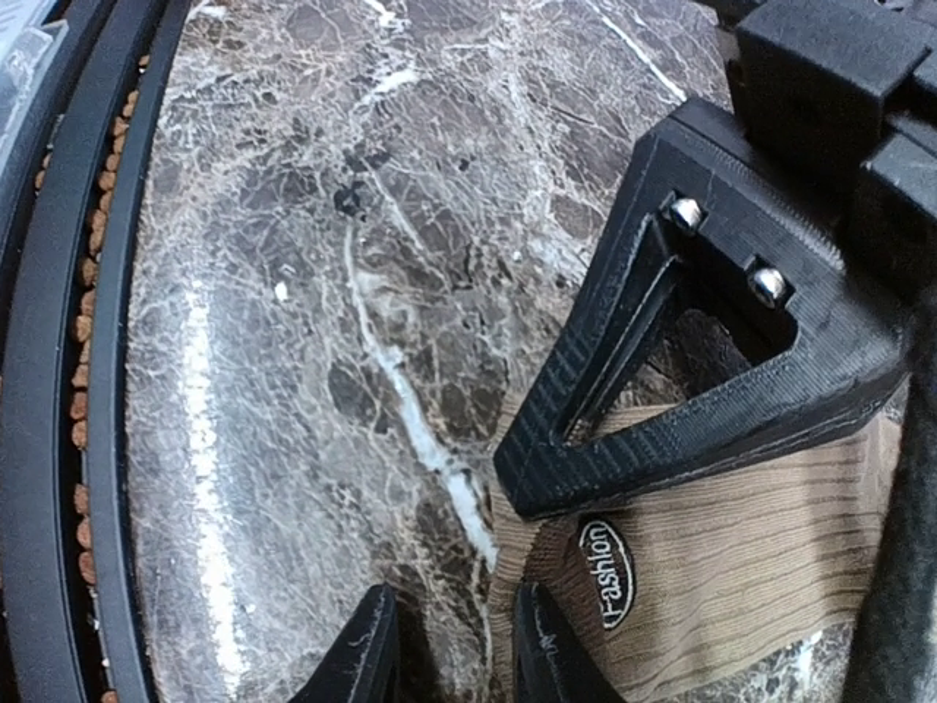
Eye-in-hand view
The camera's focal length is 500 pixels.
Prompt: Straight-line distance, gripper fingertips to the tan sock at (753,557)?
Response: About 8.3 cm.

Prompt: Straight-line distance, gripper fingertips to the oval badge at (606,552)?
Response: About 3.7 cm.

